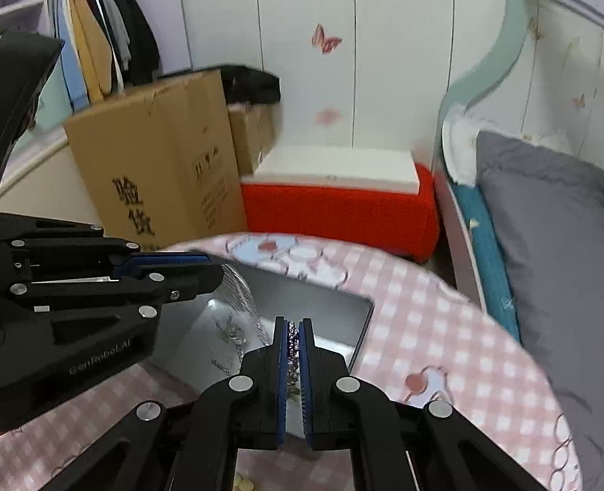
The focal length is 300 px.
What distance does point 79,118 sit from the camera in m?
0.615

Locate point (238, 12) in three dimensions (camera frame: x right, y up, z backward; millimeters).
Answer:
(-254, 981, -946)

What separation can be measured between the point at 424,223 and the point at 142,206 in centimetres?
96.3

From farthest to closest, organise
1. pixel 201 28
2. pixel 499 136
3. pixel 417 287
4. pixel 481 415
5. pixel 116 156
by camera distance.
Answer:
pixel 201 28
pixel 499 136
pixel 116 156
pixel 417 287
pixel 481 415

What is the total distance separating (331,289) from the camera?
0.591 feet

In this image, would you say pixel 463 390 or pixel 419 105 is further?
pixel 419 105

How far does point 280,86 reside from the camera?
1.160 m

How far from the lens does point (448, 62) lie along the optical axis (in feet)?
3.033

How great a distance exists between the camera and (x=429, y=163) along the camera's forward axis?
124.4cm

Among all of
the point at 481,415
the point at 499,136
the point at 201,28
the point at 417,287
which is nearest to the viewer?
the point at 481,415

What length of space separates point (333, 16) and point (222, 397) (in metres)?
1.271

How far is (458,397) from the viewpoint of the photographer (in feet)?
0.577

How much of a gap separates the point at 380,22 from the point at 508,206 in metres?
0.824

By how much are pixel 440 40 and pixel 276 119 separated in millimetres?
808

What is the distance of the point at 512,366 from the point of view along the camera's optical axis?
0.186m

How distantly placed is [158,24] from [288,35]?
0.582 metres

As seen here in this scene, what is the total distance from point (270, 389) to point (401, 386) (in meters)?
0.150

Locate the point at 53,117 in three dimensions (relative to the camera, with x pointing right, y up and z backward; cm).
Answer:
(-84.0, 44.8, -67.6)

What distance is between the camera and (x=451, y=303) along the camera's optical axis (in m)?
0.241

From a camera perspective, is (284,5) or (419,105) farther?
(419,105)

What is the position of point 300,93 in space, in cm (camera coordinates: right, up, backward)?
(0.0, 65.3, -116.4)

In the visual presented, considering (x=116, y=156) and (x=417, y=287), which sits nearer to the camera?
(x=417, y=287)

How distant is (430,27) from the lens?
2.782ft
